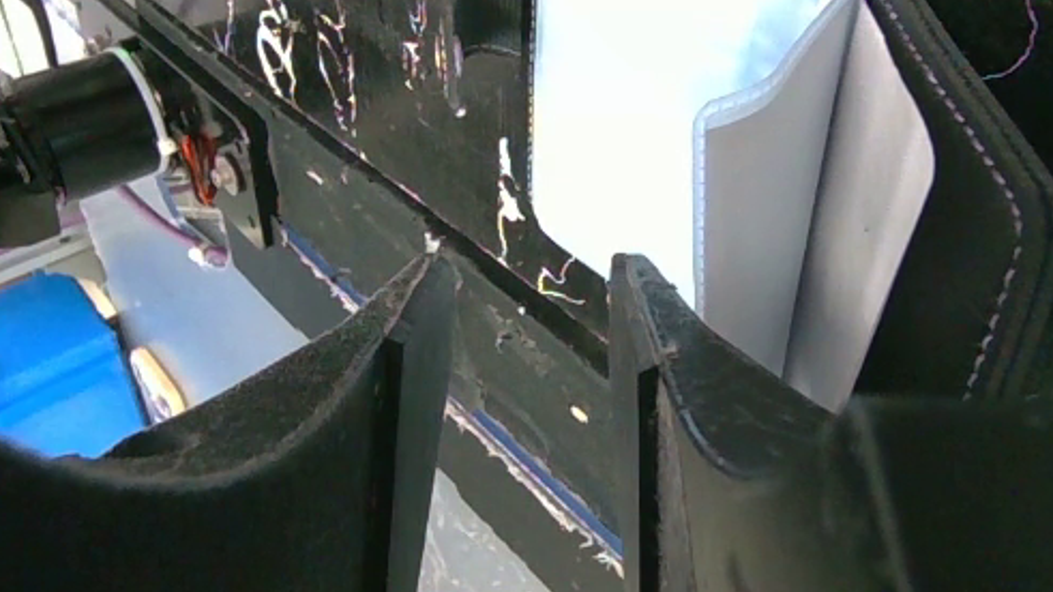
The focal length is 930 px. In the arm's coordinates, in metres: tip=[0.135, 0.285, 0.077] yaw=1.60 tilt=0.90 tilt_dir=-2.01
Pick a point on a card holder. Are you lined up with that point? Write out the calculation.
Card holder: pixel (672, 67)
Where the gripper would land if it went straight down: (767, 146)
Offset right in the image ≈ -0.016 m
Offset up in the image ≈ 0.015 m
Image right, in the arm's axes = (cos(yaw), sin(yaw)) = (cos(1.60), sin(1.60)) = (-0.029, 1.000)
Image up, in the arm's axes = (-sin(yaw), cos(yaw)) = (-1.000, -0.029)
Move = offset right × image right + offset up × image up = -0.016 × (-0.029, 1.000) + 0.015 × (-1.000, -0.029) = (-0.015, -0.016) m
Target = tip + move = (0.135, 0.285) + (-0.015, -0.016) = (0.120, 0.269) m
Length of the move = √((-0.015)² + (-0.016)²) = 0.022 m
Lined up (within 0.02 m)? 0.022 ≥ 0.02, so no
